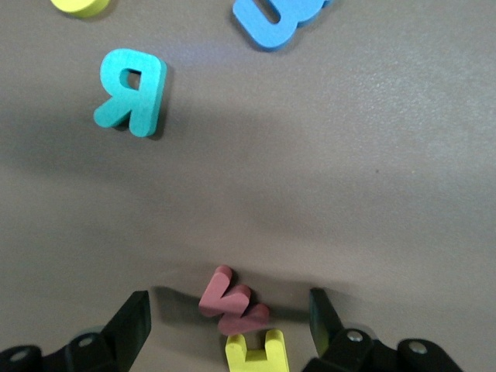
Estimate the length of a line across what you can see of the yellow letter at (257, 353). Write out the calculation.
Physical span ≈ 3.0 cm
Opposite edges: (226, 359), (285, 349)
Span in the image = √((285 − 226)² + (359 − 349)²) = 60 px
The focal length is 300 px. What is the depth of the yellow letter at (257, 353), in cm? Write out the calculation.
Depth = focal length × physical span ÷ span in the image = 300 × 3.0 ÷ 60 = 15.0 cm
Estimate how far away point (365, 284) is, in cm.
14.4
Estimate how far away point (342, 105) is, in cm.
12.7
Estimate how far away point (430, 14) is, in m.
0.117
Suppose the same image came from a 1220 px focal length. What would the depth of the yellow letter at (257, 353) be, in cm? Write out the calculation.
Depth = focal length × physical span ÷ span in the image = 1220 × 3.0 ÷ 60 = 61.0 cm
